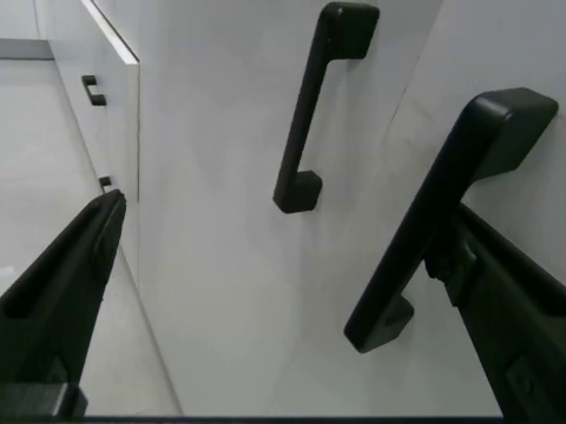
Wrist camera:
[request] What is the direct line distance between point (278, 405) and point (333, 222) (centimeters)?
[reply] It's about 16.7 cm.
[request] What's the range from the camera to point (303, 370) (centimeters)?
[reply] 23.7 cm or so.
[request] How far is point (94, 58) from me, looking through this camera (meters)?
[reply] Its depth is about 0.632 m.
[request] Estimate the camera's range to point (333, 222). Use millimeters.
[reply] Point (333, 222) sits about 189 mm away.
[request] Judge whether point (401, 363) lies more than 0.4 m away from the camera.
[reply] no
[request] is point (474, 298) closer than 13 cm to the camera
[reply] yes
